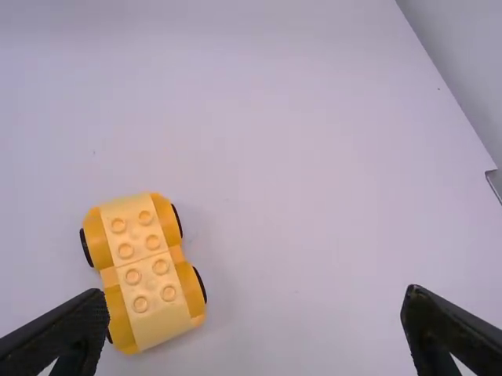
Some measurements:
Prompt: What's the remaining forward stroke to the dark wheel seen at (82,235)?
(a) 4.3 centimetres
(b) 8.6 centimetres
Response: b

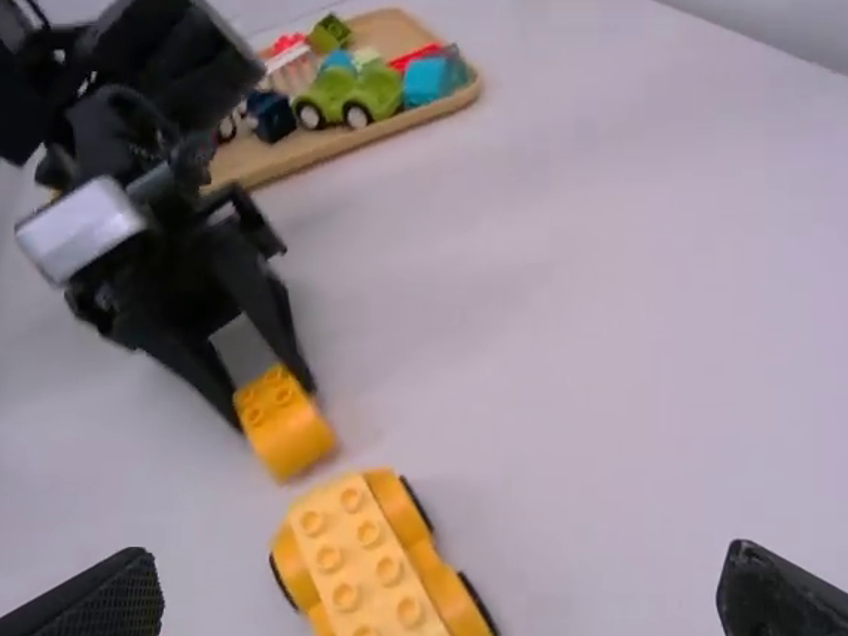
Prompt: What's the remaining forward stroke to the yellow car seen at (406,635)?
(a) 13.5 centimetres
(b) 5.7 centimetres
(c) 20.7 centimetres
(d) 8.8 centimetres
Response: b

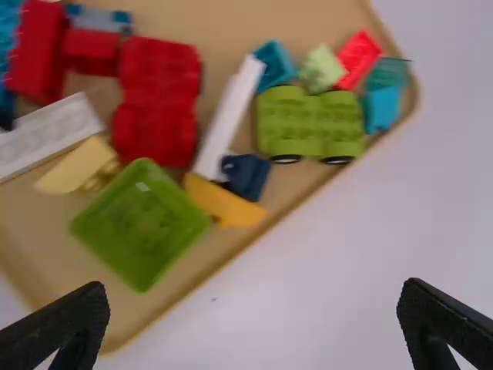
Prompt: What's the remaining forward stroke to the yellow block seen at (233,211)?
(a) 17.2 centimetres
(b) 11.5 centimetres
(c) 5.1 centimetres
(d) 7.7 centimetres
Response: b

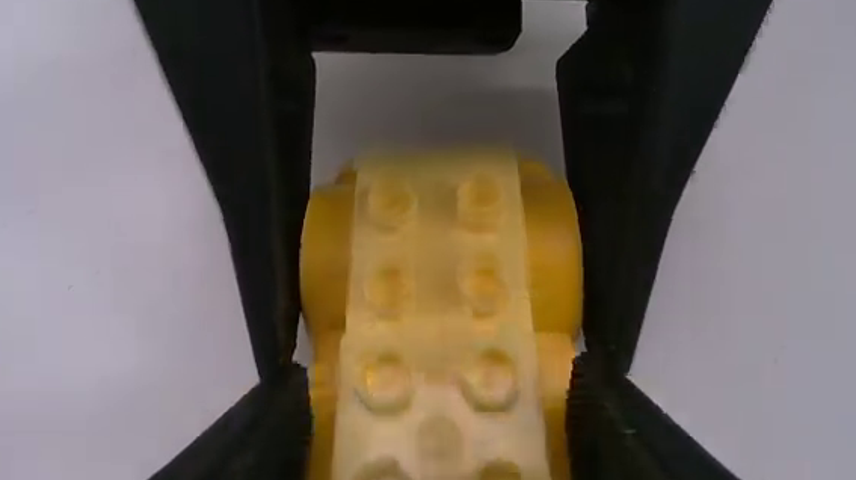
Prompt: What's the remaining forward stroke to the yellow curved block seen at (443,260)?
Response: 1.4 centimetres.

